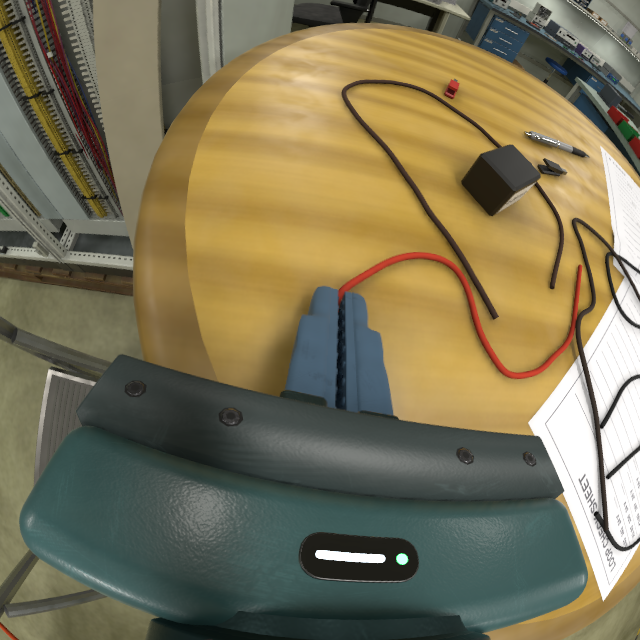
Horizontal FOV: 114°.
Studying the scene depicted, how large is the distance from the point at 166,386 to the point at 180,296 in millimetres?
103

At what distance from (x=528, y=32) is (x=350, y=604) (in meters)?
4.215

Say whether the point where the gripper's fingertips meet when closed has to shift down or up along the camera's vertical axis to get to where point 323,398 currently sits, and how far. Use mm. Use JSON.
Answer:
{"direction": "down", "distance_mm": 26}

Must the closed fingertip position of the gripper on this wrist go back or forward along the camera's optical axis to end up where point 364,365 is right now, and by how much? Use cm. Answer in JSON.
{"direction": "back", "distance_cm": 5.0}

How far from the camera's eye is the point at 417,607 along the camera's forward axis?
0.107 ft

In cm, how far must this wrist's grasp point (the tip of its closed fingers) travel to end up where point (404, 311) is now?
4.0

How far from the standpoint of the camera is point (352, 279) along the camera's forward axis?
16.4cm

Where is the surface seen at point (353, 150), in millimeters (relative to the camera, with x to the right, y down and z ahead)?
(23, -118, 202)

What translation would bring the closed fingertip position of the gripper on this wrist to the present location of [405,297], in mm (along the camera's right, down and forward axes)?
(38, -6, 17)

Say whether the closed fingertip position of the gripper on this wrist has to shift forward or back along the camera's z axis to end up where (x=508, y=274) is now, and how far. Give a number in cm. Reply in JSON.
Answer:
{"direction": "forward", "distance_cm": 3.5}

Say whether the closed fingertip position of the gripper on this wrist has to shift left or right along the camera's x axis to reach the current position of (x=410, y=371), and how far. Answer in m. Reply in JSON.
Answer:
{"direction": "right", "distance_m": 0.038}

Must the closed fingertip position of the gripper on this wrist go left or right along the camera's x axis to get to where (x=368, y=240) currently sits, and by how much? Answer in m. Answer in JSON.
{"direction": "right", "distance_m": 0.020}

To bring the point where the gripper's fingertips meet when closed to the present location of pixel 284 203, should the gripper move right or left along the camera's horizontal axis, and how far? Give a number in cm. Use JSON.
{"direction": "left", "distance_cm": 2.8}

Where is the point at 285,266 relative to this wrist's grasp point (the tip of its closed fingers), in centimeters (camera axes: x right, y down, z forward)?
(-2.6, -2.2, 1.2)

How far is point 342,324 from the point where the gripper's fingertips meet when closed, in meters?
0.028

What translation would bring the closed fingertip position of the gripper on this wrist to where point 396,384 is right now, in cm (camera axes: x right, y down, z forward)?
(3.0, 3.7, 0.0)

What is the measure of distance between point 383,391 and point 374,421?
0.029 m

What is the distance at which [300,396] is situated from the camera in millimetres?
80

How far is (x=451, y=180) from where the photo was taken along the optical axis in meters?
0.208

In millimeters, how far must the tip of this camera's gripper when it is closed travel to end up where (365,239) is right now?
50
